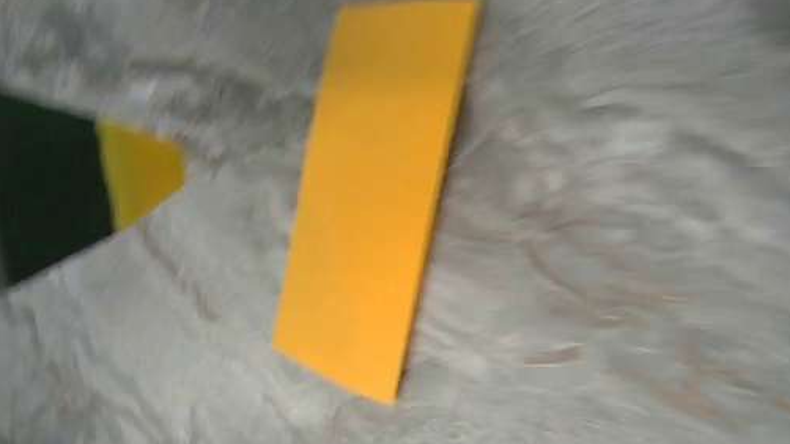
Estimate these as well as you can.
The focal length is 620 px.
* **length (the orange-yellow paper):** 196 mm.
